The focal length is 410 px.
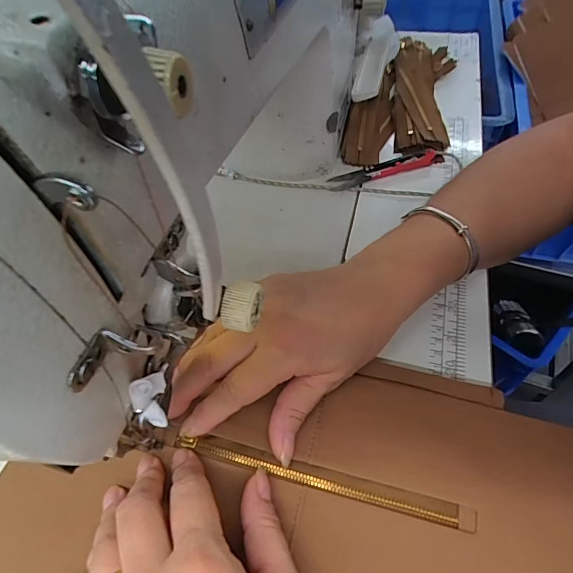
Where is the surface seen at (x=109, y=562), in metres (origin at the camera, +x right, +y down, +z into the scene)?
(-0.080, 0.124, 0.185)

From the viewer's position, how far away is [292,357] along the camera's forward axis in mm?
223

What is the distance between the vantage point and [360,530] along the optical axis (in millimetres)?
218

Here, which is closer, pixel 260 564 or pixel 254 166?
pixel 260 564

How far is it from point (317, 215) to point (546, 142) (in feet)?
0.605

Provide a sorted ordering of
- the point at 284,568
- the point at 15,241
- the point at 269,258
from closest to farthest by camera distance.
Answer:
1. the point at 15,241
2. the point at 284,568
3. the point at 269,258

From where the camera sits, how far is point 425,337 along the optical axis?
290 mm

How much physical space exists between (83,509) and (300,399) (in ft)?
0.459

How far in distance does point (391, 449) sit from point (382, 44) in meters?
0.415

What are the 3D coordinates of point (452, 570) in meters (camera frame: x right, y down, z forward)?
(0.082, 0.140, 0.204)

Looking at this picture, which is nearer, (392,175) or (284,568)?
(284,568)

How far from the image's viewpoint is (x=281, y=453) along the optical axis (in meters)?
0.237

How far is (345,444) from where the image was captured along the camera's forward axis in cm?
24.4

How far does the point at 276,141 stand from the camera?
1.203ft

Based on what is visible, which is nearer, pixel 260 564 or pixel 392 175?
pixel 260 564

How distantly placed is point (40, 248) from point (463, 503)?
0.765 feet

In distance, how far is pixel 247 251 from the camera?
34.7cm

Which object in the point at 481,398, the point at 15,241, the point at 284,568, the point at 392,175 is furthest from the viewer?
the point at 392,175

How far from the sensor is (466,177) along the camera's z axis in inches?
12.40

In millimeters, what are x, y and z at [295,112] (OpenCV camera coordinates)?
(8, -145, 345)

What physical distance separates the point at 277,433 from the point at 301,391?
2.7 centimetres

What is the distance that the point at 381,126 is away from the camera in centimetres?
44.8

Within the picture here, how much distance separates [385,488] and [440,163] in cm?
30.3
